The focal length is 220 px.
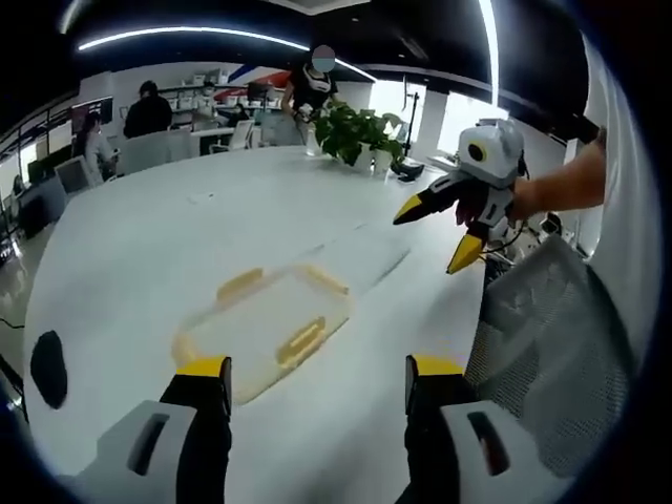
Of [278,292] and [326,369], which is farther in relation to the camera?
[278,292]

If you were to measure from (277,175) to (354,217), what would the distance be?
0.331 meters

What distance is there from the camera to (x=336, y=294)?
0.270 metres

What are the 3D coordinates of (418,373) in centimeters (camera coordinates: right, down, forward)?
(4.1, 5.6, 8.7)

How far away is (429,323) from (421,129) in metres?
4.938

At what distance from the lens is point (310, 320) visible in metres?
0.233

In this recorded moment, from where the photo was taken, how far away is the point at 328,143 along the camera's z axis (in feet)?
2.522

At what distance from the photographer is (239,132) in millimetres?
2300

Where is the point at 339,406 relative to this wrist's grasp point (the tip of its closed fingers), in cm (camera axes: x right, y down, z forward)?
(1.0, 7.9, 3.3)

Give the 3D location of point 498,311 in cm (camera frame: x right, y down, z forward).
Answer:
(27.8, 9.5, 28.3)

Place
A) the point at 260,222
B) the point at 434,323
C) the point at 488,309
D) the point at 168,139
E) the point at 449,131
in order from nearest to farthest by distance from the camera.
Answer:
1. the point at 434,323
2. the point at 488,309
3. the point at 260,222
4. the point at 168,139
5. the point at 449,131

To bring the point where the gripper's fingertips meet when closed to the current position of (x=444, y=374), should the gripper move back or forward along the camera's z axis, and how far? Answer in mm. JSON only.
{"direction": "back", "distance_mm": 42}

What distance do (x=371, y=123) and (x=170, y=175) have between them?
753 mm

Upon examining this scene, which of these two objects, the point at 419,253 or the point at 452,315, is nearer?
the point at 452,315

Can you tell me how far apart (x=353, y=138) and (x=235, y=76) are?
4.698 m

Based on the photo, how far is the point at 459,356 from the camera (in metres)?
0.205

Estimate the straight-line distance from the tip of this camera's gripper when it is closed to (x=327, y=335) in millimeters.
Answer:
101

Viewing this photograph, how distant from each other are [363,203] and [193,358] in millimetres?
476

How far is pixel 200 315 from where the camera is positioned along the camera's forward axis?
211mm

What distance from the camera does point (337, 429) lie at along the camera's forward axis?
0.139 meters

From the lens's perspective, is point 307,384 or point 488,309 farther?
point 488,309

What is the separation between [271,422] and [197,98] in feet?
15.225

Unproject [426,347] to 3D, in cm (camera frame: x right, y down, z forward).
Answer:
(10.7, 10.3, 21.6)

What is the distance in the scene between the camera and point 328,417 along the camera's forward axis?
0.148 metres

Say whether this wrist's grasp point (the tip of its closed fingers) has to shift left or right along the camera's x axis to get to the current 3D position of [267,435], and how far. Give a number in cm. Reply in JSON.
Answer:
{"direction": "left", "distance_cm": 4.8}

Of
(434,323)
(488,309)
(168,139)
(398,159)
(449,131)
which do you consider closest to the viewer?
(434,323)

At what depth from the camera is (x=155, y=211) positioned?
397 mm
